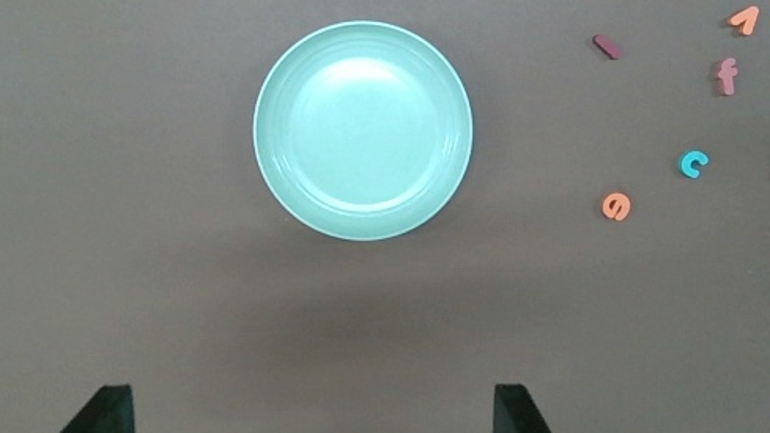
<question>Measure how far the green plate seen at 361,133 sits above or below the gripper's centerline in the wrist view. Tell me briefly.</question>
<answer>Approximately 0.059 m up.</answer>
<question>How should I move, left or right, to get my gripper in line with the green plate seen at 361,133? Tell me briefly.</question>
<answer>Right, judging by the image.</answer>
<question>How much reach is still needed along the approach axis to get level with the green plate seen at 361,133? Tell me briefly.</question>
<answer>It's 0.410 m.</answer>
